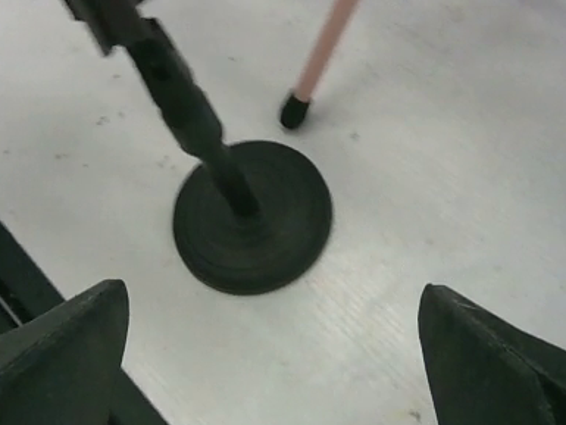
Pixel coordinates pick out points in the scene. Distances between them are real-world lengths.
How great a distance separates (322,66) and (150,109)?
0.151 m

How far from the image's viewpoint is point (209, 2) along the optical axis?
19.16 inches

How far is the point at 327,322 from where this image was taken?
357 mm

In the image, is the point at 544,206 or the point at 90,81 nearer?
the point at 544,206

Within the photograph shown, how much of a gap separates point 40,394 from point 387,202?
31.0 centimetres

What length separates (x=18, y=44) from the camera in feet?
1.683

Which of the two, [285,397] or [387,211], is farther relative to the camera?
[387,211]

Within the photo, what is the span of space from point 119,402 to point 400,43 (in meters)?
0.318

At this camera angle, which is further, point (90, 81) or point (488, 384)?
point (90, 81)

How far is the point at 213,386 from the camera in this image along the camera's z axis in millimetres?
355

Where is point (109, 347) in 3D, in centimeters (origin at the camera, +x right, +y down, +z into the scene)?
(-3.9, 3.1, 13.0)

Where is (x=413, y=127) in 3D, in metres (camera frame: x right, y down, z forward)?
(0.090, -0.059, 0.401)

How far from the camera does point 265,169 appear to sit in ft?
1.296

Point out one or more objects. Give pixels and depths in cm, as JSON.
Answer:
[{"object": "mic stand", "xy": [213, 155], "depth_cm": 29.8}, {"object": "tripod leg", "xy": [349, 0], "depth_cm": 34.3}]

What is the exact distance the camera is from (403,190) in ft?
1.256

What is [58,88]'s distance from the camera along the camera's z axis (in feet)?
1.581

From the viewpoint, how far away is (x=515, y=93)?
0.396m

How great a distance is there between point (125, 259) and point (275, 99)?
0.523 ft
